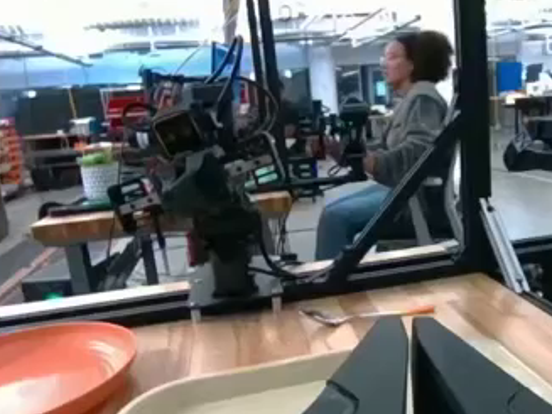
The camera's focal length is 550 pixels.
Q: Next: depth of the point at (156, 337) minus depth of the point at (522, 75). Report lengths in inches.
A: Approximately -161.0 inches
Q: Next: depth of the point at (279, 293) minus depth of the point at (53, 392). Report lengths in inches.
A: Approximately 6.2 inches
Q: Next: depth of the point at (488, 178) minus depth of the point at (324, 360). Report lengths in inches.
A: Approximately 9.0 inches
